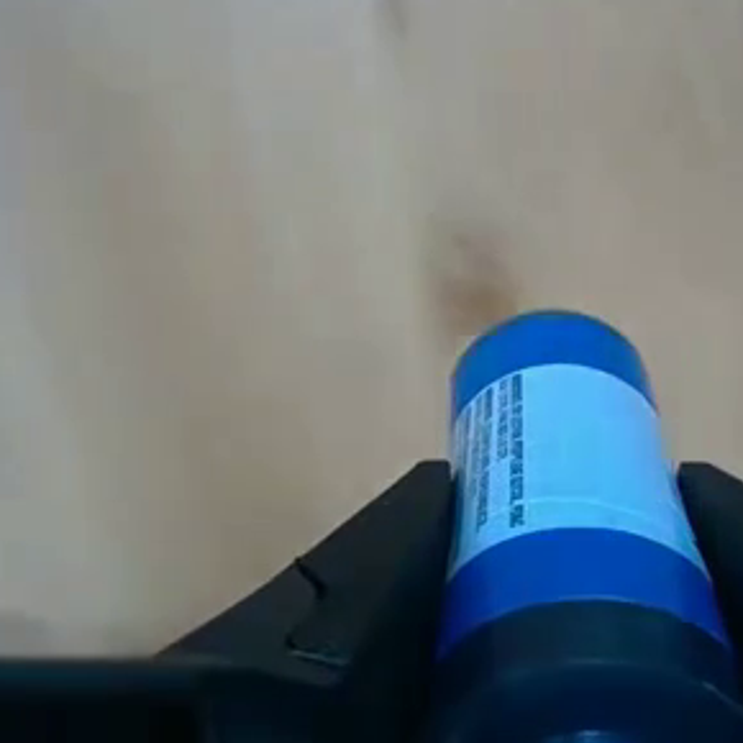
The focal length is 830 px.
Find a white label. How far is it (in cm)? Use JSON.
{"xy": [559, 449], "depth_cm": 9.4}
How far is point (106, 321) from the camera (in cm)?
27.9
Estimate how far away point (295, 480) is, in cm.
29.7
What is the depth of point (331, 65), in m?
0.229
